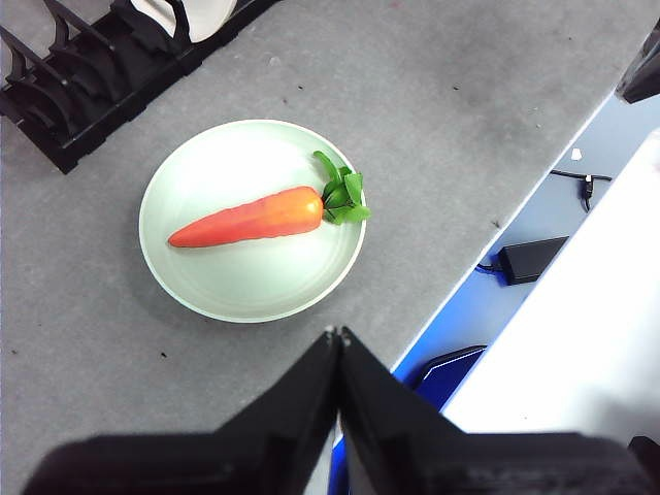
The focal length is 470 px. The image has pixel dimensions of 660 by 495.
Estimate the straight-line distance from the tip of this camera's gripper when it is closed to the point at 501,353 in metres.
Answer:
0.285

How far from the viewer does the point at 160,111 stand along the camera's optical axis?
489mm

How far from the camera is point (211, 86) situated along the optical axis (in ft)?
1.653

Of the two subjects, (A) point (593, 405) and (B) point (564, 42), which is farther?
(B) point (564, 42)

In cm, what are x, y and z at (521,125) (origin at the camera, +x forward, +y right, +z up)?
(49.2, 19.2, 12.9)

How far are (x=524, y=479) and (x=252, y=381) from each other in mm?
358

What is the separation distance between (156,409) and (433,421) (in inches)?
13.83

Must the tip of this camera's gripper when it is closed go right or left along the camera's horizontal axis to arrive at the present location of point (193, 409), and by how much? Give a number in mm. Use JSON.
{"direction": "left", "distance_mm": 116}

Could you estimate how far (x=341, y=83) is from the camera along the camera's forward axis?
50.9cm

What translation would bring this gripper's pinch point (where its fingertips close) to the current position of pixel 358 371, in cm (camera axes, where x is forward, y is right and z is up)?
(-3.1, 0.5, 0.0)

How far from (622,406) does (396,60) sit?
0.400m

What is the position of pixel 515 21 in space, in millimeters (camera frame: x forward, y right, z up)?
(549, 207, 265)

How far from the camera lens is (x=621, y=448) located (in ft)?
0.183

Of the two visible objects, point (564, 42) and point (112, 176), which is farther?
point (564, 42)

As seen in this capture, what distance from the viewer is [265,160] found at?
0.460 m

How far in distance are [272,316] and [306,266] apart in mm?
59

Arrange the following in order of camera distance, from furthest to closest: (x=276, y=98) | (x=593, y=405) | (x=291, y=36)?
(x=291, y=36)
(x=276, y=98)
(x=593, y=405)

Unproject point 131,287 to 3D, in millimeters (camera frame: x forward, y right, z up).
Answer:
(416, -182, -34)

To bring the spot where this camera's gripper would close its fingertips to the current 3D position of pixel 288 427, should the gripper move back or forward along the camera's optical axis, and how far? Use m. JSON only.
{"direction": "back", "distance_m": 0.053}

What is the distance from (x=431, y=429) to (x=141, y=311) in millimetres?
378

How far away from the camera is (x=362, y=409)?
8.6 cm

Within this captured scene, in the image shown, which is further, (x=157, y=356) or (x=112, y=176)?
(x=112, y=176)

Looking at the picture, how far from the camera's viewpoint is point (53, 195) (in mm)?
448

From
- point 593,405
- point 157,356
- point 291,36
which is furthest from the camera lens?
point 291,36

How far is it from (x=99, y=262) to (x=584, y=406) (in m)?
0.423

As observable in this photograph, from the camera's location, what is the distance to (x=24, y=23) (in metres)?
0.534

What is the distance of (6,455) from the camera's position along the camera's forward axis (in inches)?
14.22
